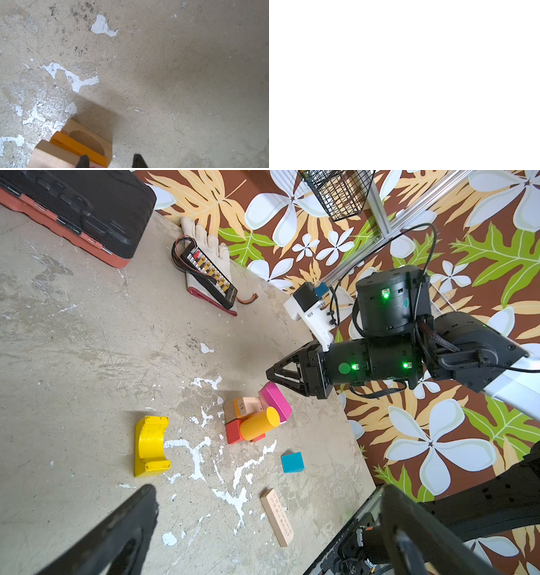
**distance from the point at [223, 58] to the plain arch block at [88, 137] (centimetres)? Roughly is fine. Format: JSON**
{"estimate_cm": 18}

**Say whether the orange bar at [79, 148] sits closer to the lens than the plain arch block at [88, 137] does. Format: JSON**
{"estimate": true}

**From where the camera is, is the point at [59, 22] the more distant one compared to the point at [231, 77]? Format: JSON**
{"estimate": false}

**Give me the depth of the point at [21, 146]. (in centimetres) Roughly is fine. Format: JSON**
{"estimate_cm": 17}

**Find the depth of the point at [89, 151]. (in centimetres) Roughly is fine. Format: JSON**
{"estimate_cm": 14}

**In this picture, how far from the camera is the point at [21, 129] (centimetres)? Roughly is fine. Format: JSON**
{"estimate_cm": 17}

